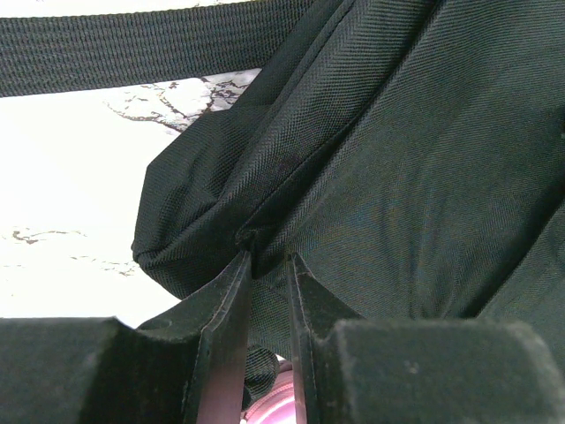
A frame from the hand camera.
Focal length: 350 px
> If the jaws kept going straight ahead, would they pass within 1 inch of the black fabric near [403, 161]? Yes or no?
No
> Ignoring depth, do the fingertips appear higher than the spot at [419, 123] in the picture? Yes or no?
No
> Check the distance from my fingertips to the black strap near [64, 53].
About 4.4 inches
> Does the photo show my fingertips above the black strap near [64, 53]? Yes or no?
No
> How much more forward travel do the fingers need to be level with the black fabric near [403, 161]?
About 1.9 inches
